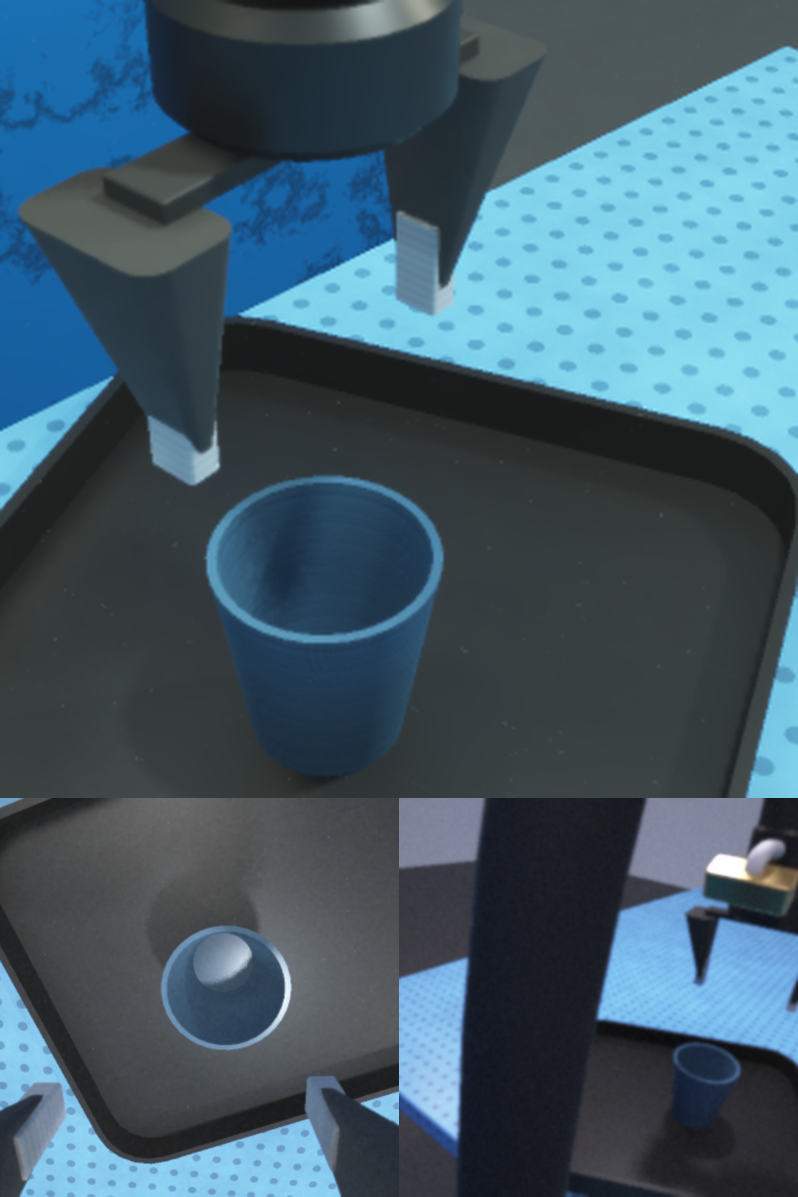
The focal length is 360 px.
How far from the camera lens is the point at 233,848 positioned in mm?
248

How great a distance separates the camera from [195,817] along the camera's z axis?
0.798ft

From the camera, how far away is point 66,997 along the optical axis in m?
0.287

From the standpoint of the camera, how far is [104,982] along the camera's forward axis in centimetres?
28.2

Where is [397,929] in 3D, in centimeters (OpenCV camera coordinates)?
(14.7, -5.1, 26.0)

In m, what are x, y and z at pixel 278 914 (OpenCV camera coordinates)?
(0.058, -0.060, 0.260)

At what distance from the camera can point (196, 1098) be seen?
0.311 metres

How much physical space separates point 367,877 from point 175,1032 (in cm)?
18.4

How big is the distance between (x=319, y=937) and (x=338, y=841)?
67mm

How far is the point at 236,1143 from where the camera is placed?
32.8 centimetres

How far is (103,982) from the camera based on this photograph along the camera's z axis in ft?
0.925

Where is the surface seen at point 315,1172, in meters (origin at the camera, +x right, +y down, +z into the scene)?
(0.110, 0.165, 0.335)

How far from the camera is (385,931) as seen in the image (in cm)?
26.1

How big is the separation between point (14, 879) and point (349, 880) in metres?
0.236

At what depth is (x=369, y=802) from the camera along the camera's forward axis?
9.26 inches
